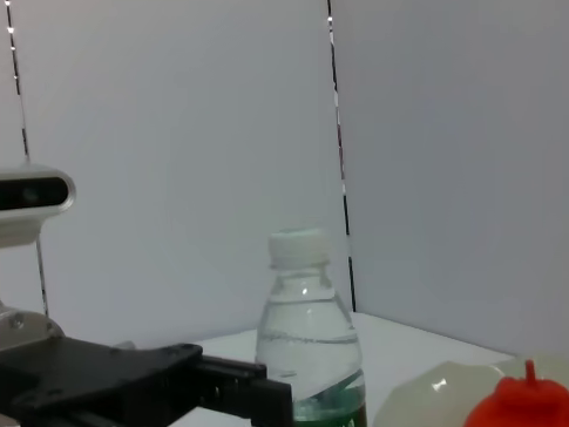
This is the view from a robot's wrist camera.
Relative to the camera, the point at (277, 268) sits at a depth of 0.383 m.
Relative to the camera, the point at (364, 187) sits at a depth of 0.924 m.
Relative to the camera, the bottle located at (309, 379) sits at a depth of 0.371 m.
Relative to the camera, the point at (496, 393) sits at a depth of 0.439 m.
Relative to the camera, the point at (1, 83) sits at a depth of 0.779 m.
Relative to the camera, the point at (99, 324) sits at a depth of 0.839 m.
